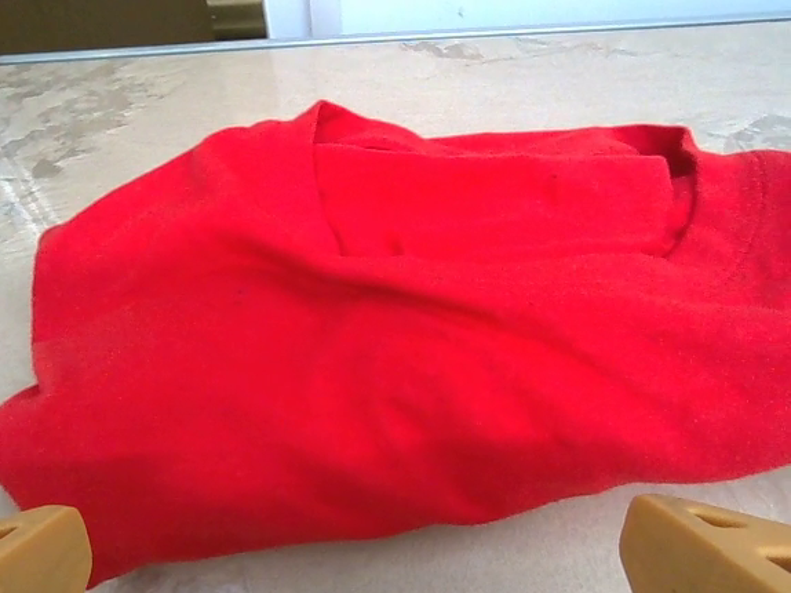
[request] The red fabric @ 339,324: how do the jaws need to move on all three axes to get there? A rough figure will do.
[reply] 0.00 m to the left, 0.01 m up and 0.07 m forward.
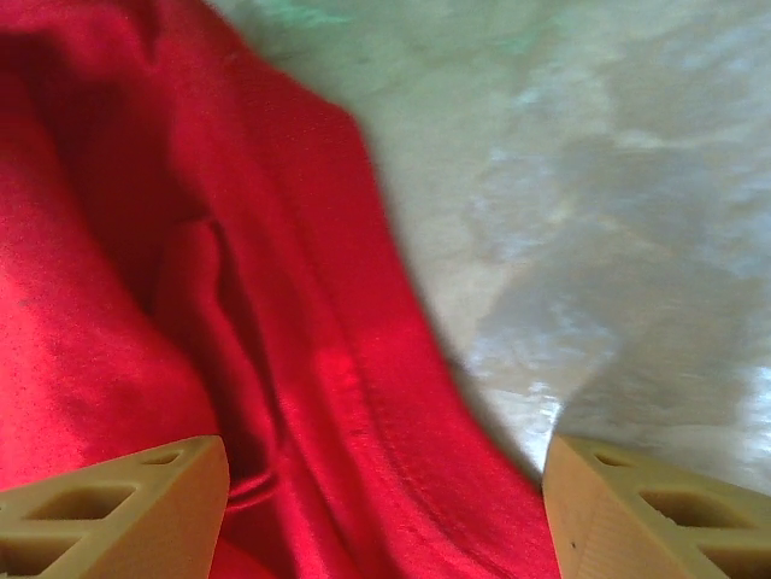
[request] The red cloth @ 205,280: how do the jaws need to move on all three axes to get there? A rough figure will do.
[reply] 0.04 m to the left, 0.02 m up and 0.03 m forward.
